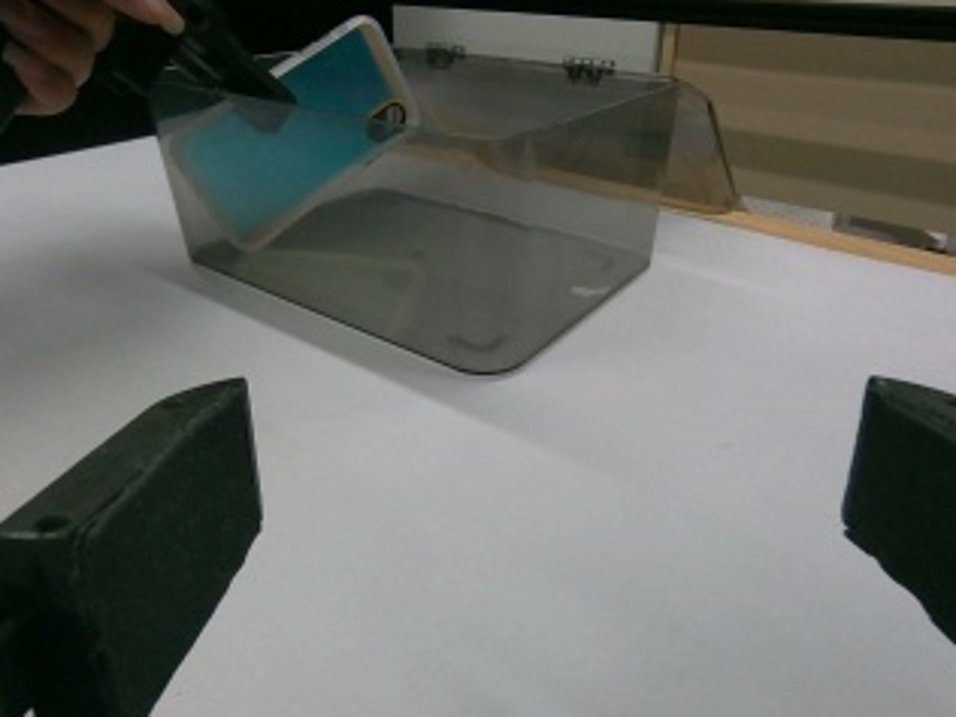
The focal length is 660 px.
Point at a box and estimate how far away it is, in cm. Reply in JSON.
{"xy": [476, 237], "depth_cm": 24.1}
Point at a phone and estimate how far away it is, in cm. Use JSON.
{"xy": [261, 167], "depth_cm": 29.3}
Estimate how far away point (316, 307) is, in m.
0.32
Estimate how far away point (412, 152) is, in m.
0.24
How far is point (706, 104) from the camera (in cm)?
34.9
